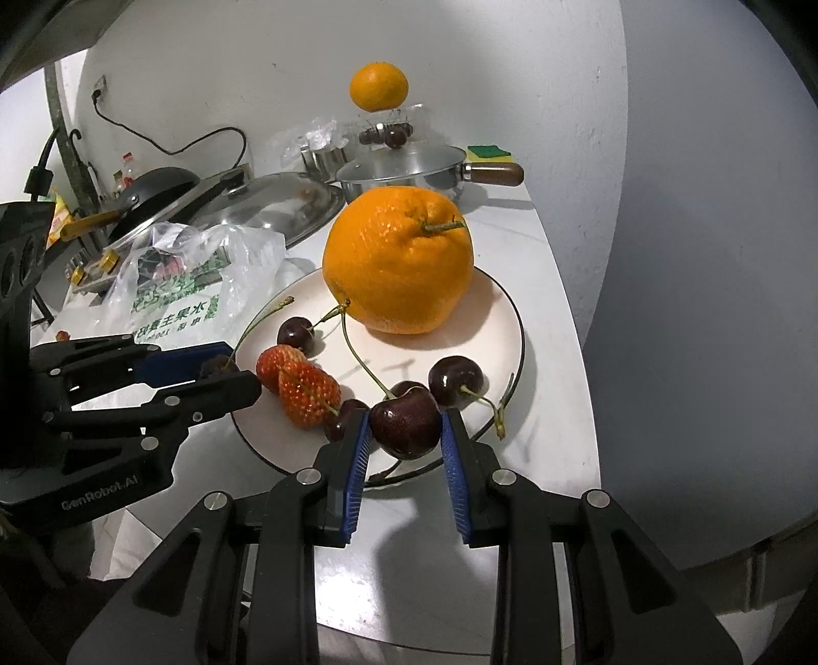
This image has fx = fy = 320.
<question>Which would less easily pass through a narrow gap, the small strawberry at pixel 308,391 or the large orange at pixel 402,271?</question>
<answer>the large orange</answer>
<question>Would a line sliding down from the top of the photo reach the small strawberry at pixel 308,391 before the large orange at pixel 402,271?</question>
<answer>no</answer>
